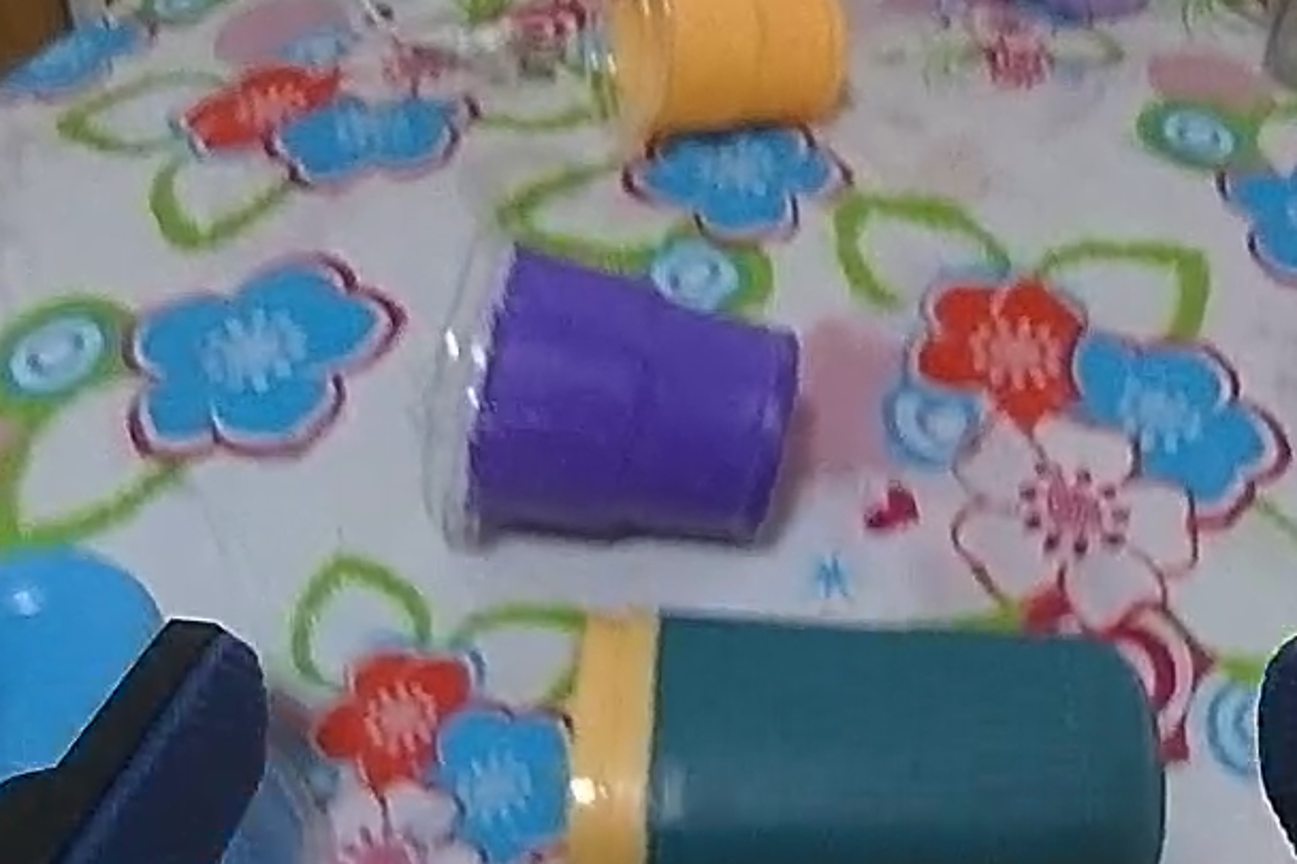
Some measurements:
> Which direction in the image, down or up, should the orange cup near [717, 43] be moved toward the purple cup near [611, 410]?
down
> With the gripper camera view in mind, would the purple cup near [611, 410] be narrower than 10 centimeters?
yes
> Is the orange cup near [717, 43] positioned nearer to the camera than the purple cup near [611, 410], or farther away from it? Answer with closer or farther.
farther
